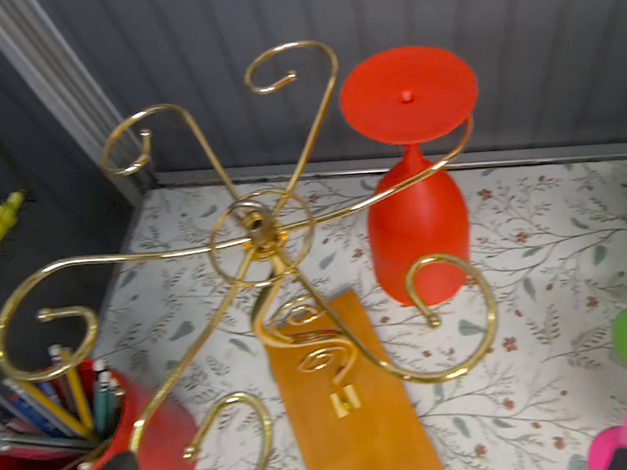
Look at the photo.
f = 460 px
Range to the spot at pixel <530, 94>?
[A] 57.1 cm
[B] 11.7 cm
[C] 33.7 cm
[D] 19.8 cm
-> [A] 57.1 cm
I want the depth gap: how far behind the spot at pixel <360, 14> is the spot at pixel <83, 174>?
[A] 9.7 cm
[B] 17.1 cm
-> [B] 17.1 cm
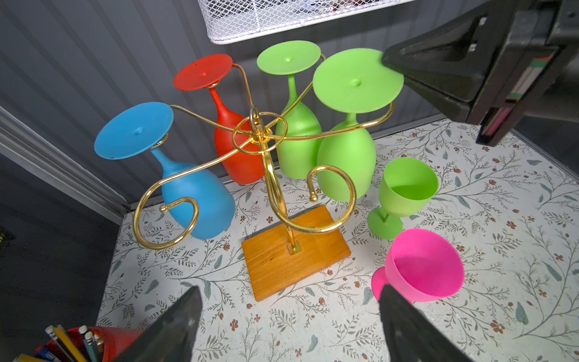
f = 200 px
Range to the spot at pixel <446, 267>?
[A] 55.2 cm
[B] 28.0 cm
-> [B] 28.0 cm
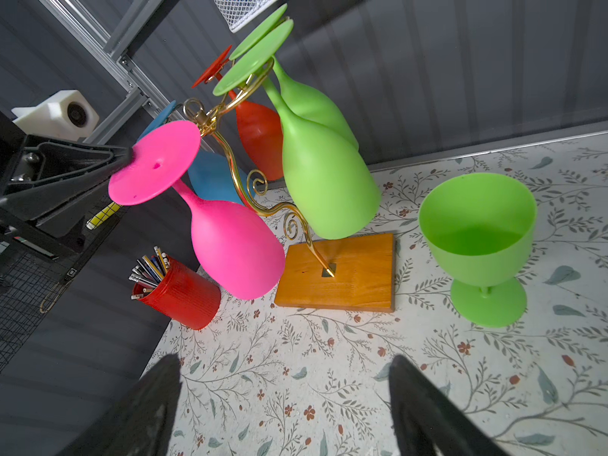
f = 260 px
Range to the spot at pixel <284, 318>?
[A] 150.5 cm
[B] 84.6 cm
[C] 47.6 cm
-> [C] 47.6 cm
